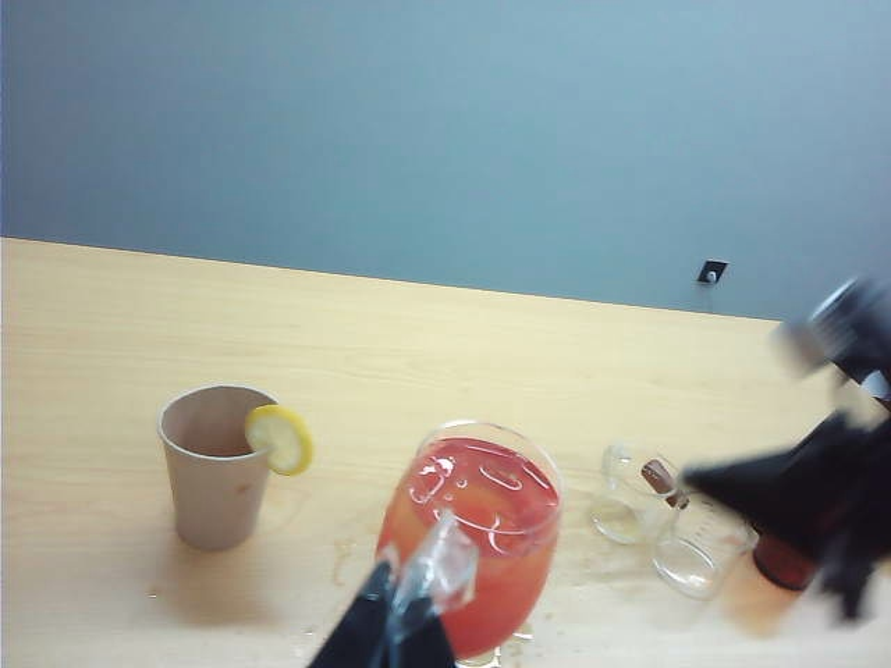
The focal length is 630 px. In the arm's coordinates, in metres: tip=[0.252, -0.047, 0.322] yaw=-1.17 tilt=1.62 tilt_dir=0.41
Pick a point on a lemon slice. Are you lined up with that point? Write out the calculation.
Lemon slice: pixel (276, 430)
Going straight down, the gripper lands: below the picture
Gap right in the picture ≈ -0.078 m
Gap up in the picture ≈ 0.255 m
Picture right, in the arm's axes = (cos(yaw), sin(yaw)) = (cos(-1.17), sin(-1.17)) = (0.390, -0.921)
Picture up, in the arm's axes = (-sin(yaw), cos(yaw)) = (0.921, 0.390)
Move = gap right × picture right + gap up × picture up = -0.078 × (0.390, -0.921) + 0.255 × (0.921, 0.390) = (0.204, 0.171) m
Goal = tip + move = (0.252, -0.047) + (0.204, 0.171) = (0.456, 0.124) m
Length of the move = √(0.204² + 0.171²) = 0.266 m
Lined up (within 0.02 m)? 0.266 ≥ 0.02, so no
